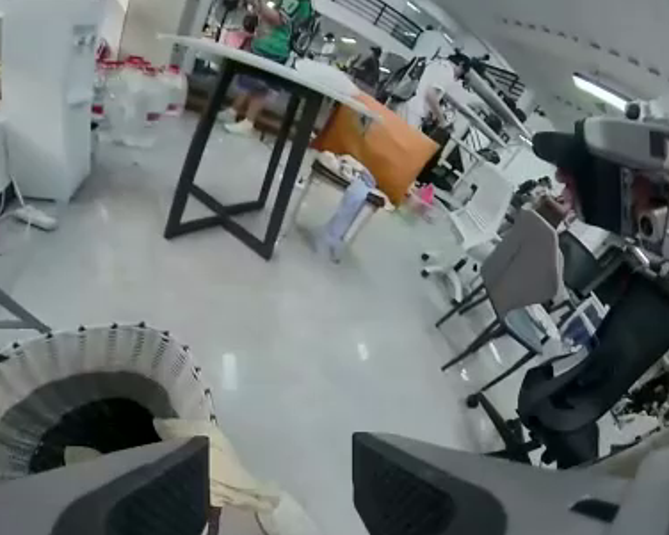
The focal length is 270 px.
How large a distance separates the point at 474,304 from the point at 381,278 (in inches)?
29.65

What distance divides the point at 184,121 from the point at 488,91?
3.884 m

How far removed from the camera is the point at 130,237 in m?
0.893

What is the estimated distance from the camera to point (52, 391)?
26.5cm

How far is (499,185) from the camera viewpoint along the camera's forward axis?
1.529m

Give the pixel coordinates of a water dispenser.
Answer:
[50, 86]

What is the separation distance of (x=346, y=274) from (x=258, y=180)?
952 millimetres

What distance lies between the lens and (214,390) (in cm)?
66.9

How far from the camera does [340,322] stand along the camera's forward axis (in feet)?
3.827

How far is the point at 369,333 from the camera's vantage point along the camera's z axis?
3.998 ft

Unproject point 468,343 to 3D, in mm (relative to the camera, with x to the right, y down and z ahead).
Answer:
(891, 473, 1672)

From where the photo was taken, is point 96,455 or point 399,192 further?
point 399,192

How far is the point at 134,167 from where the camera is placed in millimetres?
1233

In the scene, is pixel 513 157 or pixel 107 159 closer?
pixel 107 159

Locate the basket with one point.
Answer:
(24, 386)

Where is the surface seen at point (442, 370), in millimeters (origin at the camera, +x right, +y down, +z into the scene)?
(573, 516, 1317)

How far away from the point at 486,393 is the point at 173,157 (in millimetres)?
2406

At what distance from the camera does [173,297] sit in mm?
814

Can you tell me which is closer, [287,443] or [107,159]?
[287,443]
